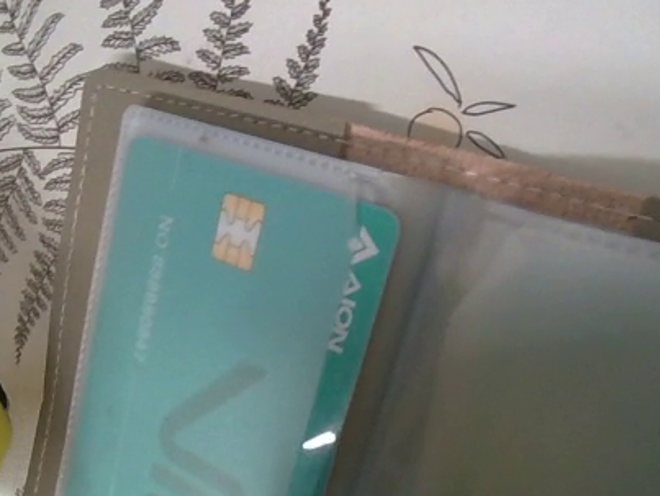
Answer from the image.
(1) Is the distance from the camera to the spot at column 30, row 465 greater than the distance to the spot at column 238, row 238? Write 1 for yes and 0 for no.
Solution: 1
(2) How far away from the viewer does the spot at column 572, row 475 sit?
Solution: 8.2 centimeters
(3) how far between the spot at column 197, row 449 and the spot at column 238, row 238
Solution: 3.8 centimeters
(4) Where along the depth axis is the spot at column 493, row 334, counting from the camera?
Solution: 8.6 centimeters
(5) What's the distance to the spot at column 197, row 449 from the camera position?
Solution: 10.7 centimeters
